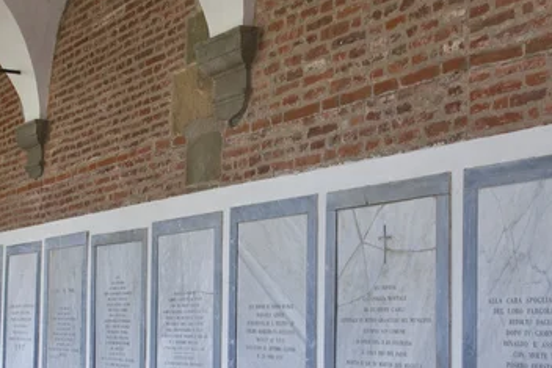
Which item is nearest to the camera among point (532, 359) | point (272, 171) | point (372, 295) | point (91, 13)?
point (532, 359)

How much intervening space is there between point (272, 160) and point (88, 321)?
2532 millimetres

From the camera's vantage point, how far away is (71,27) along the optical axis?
8.57 m

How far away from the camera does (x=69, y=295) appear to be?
8148 millimetres

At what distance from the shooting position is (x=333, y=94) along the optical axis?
5.46m

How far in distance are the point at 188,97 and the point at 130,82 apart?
91 centimetres

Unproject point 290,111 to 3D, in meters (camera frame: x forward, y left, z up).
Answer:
(5.76, -0.07, 0.36)

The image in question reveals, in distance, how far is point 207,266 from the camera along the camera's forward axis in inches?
247

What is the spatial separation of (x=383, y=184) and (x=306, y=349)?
938 mm

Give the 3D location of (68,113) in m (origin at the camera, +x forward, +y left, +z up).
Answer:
(8.48, 1.55, 0.53)

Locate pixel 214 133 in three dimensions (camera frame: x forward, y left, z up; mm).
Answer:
(6428, 350, 283)

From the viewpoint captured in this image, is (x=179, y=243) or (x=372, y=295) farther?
(x=179, y=243)

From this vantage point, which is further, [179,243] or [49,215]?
[49,215]

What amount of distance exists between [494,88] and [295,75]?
1450 millimetres

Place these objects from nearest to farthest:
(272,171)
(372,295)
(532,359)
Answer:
(532,359), (372,295), (272,171)

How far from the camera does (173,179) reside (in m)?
6.83

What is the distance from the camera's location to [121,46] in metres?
7.70

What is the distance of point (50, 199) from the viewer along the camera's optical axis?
8.68 metres

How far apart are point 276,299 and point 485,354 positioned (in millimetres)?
1524

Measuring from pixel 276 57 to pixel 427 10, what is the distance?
1.21m

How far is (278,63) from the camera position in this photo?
5.91 meters

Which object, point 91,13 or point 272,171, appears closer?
point 272,171

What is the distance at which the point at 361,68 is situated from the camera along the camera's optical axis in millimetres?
5280
